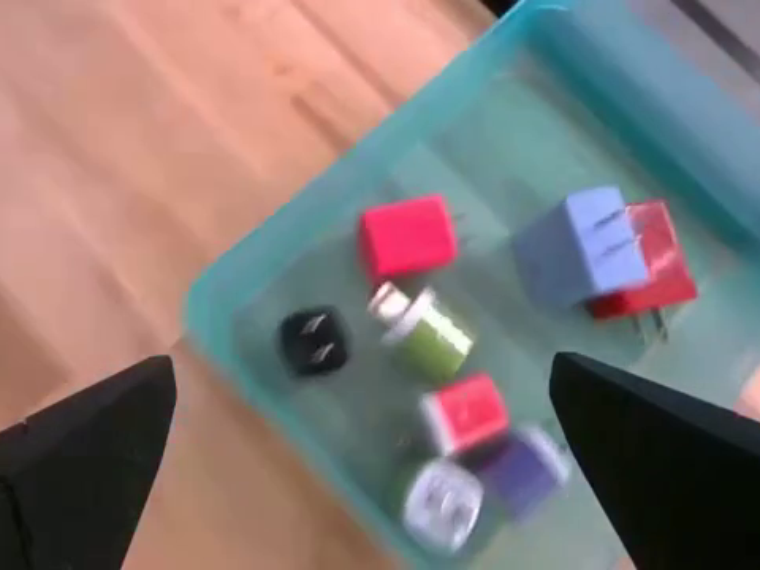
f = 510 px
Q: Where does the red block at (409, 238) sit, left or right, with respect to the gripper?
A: Easy: right.
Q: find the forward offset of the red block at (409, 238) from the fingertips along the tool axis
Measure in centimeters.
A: 13.2 centimeters from the fingertips.
